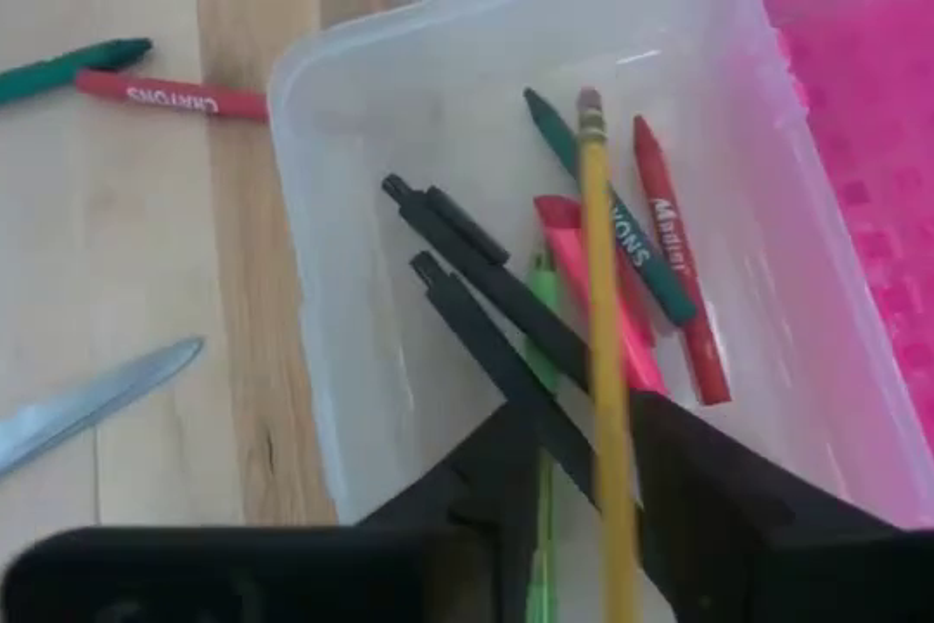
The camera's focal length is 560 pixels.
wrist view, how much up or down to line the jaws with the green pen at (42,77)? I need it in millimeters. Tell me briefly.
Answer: A correction of 66 mm up.
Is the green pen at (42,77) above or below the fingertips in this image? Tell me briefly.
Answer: The green pen at (42,77) appears above the fingertips in the image.
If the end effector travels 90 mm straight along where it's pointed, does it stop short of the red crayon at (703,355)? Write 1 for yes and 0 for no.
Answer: 0
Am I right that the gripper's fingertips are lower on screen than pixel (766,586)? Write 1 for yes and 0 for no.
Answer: 0.
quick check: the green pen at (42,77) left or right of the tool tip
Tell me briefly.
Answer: Going by the photo, left.
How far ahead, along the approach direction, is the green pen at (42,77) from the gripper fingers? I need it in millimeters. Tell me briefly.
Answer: 110 mm ahead.
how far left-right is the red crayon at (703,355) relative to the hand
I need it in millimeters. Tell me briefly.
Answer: 37 mm to the right or so.
